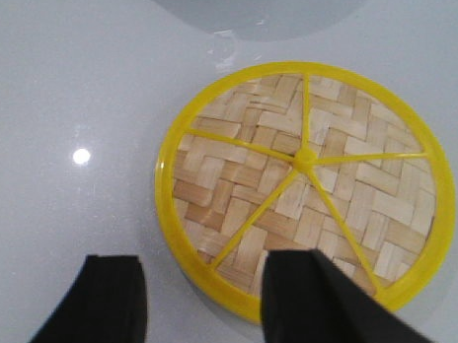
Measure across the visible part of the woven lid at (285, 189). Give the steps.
True span ~ 21.8 cm
Edge pixels: (157, 201), (451, 175)
Span in the image = sqrt((451 - 157)**2 + (201 - 175)**2) = 295 px
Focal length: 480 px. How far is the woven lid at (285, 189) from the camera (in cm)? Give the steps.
Distance from the camera = focal length * true span / span in the image = 480 * 21.8 / 295 = 35.5 cm
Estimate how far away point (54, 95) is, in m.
0.439
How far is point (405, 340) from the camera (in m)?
0.073
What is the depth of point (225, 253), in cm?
33.7
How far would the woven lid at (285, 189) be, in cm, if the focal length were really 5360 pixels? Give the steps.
Distance from the camera = focal length * true span / span in the image = 5360 * 21.8 / 295 = 396.1 cm
